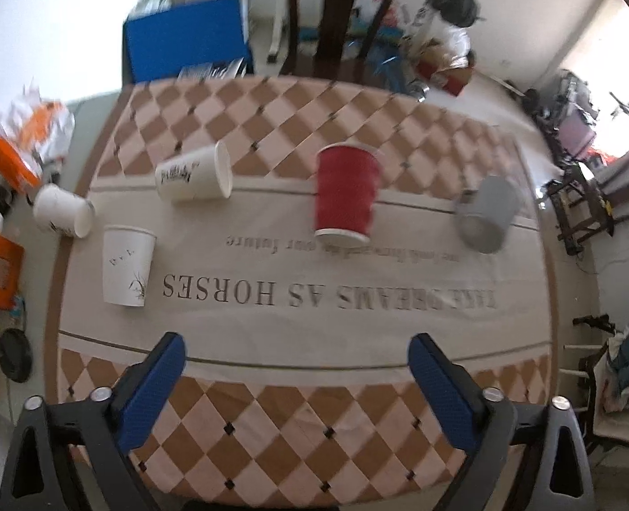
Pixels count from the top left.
Compute the norm of the vector from point <361, 197> to point <79, 150>. Answer in inches. Reply in plain English.
Measured point to point, point <361, 197> and point <79, 150> are 19.8 inches apart.
How far off is point <99, 208> from whoever took this picture (inches)? Reply in plain English.
The estimated depth of point <99, 208> from the camera is 12.8 inches.
How far off is point <361, 197> from whoever took this picture (inches)? Reply in plain English.
The estimated depth of point <361, 197> from the camera is 12.3 inches.
Let me know the depth of point <135, 220>. Answer in inches. Reply in plain English.
The camera sees point <135, 220> at a depth of 13.0 inches.
